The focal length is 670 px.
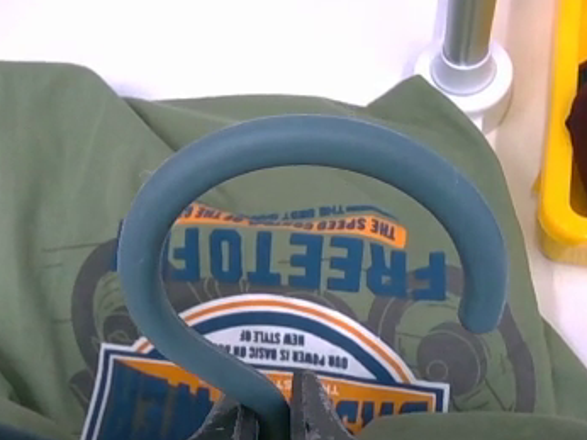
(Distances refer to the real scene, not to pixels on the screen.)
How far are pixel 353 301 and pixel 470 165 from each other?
0.312 ft

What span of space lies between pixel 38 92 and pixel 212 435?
32.9 cm

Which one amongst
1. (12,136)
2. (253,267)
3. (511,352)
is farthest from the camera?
(12,136)

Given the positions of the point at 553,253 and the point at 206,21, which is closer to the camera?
the point at 553,253

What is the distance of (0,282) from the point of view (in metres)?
0.348

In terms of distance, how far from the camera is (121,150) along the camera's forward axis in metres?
0.364

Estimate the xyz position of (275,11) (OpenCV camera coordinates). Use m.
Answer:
(-0.012, -0.135, 0.452)

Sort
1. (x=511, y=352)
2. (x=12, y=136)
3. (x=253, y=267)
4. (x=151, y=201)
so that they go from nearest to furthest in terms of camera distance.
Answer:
(x=151, y=201), (x=511, y=352), (x=253, y=267), (x=12, y=136)

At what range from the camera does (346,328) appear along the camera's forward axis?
0.316 metres

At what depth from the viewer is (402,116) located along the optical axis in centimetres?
37.4

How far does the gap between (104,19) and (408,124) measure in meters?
0.226

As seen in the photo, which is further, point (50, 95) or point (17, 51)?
point (17, 51)

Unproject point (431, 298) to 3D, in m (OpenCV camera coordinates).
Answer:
(0.065, 0.037, 0.312)

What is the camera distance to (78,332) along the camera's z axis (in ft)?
1.131

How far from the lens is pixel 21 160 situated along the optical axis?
0.367 metres

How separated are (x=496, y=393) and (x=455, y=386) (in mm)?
19

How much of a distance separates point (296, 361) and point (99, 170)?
5.82 inches

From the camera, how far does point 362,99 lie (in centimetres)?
41.6

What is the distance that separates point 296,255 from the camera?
0.325m

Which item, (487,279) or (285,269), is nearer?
(487,279)

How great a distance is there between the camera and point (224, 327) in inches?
13.38

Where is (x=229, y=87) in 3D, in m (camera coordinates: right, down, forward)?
(-0.040, -0.082, 0.428)

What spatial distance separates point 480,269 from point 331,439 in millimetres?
34
